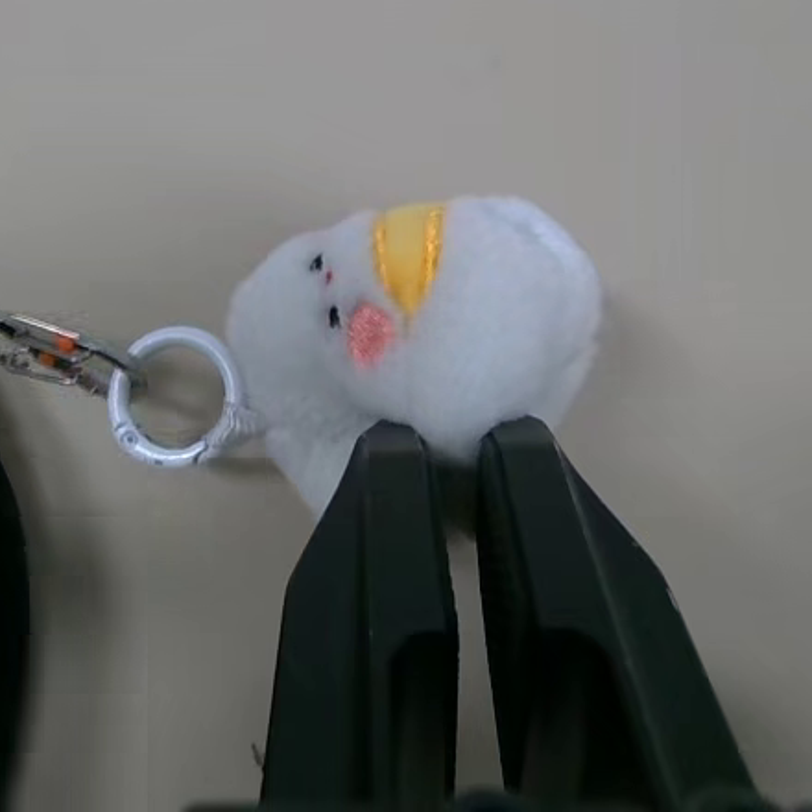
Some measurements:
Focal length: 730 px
grip width for the white plush charm at x=434, y=318 - 35 millimetres
the white plush charm at x=434, y=318 distance to camera - 89 millimetres
the white plush charm at x=434, y=318 estimated length - 51 millimetres
